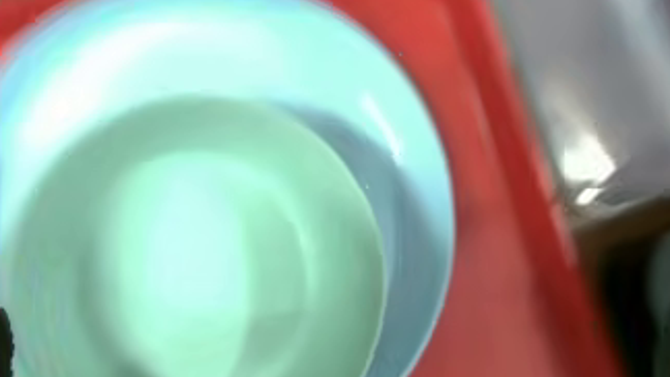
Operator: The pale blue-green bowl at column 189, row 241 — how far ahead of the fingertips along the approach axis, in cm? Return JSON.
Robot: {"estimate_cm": 13.6}
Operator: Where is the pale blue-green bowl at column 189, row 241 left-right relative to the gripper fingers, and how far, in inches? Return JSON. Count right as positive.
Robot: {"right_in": -2.2}
